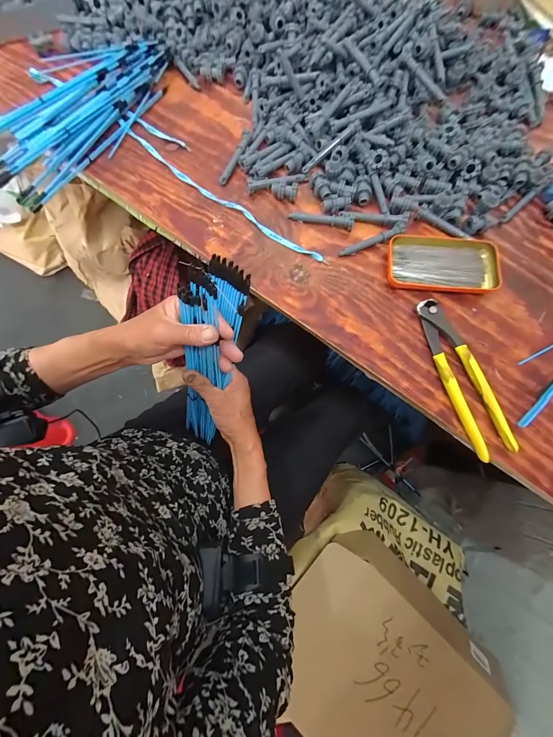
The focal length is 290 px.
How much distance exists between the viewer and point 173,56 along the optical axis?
1.679 feet

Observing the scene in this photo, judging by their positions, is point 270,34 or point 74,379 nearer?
point 74,379

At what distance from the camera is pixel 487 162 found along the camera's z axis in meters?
0.428

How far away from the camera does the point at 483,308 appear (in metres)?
0.403

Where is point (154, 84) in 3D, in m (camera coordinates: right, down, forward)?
(-0.208, -0.482, 0.498)

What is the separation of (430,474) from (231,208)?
3.332 ft

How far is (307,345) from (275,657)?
1.866ft

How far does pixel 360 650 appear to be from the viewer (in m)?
0.517

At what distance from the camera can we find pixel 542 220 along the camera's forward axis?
17.27 inches

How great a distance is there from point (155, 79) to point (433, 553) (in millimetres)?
1086

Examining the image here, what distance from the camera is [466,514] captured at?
35.20 inches

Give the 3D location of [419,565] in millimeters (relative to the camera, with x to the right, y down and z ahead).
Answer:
(324, 448, 664)

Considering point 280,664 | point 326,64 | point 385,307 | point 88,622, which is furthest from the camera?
point 326,64

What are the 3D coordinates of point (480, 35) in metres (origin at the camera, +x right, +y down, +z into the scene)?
(0.393, -0.643, 0.565)

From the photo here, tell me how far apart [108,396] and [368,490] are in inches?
39.70

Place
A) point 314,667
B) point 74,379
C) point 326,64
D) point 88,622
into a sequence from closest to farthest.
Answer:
point 88,622, point 74,379, point 326,64, point 314,667

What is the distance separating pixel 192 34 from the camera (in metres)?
0.513

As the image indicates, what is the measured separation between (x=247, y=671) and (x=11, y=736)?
0.619 feet

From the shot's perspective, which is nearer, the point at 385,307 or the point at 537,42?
the point at 385,307

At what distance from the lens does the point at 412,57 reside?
46.1cm

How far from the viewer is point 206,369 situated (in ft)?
1.292

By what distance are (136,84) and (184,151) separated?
0.472 feet

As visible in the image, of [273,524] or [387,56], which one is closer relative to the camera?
[273,524]
